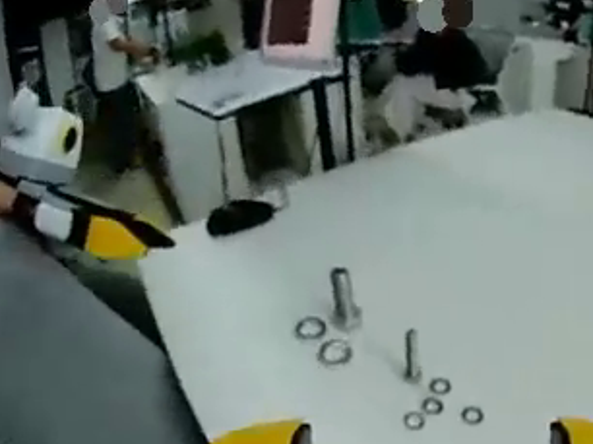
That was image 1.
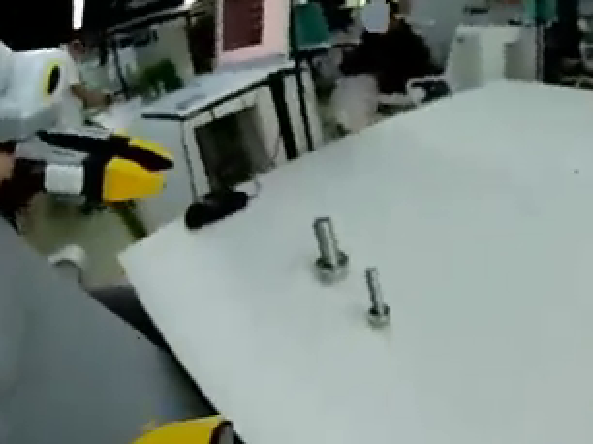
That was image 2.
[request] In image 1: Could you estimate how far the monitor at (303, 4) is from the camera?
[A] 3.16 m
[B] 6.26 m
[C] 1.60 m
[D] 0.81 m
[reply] D
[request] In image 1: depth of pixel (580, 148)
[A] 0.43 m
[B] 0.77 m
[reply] B
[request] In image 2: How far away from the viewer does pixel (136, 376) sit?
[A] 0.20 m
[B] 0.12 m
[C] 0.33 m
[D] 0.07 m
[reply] C
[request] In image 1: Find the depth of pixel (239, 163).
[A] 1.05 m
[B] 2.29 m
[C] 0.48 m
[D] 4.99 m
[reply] B
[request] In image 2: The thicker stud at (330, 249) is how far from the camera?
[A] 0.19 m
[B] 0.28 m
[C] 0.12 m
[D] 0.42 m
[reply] D
